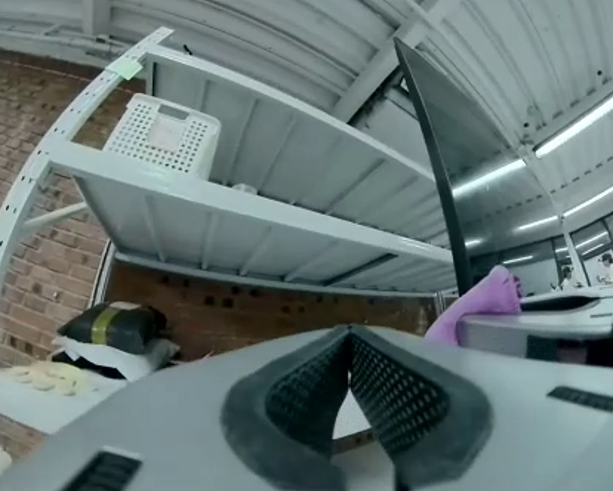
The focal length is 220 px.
1. How far from the point at (x=240, y=59) is the point at (x=440, y=240) in centimeters? Roughly is fine. Number only.
213
2. How much distance separates the camera from the point at (x=530, y=139) in centimeters? Roughly is fine. Number only.
120
3. How far away does the point at (x=440, y=240) sit from the point where this was shot in centimeters? Roughly is fine. Number only.
165
4. The point at (x=240, y=59) — depth in centimeters? Roughly is fine. Number only.
131
5. I'd like to know which is nearer the camera: the point at (x=277, y=212) or the point at (x=464, y=334).
point at (x=464, y=334)
6. Pick the nearer of the point at (x=402, y=311) and the point at (x=338, y=227).
point at (x=338, y=227)
7. How much is the distance from the point at (x=530, y=139) to the point at (x=402, y=311) in centimeters? Roughly is fine. Number only.
186
